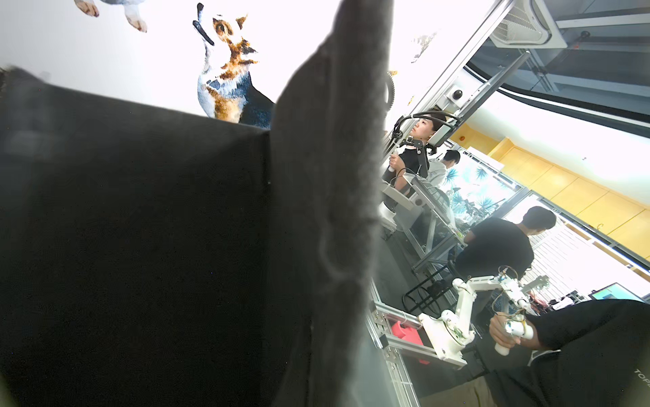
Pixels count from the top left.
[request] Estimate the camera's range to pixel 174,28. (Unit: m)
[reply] The depth is 0.554 m.
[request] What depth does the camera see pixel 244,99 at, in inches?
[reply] It's 25.5 in away.
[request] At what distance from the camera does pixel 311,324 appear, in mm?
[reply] It's about 79 mm away.
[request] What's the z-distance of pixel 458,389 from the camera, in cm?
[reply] Close to 77.8 cm.
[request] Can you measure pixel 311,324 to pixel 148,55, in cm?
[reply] 75.5 cm or so.
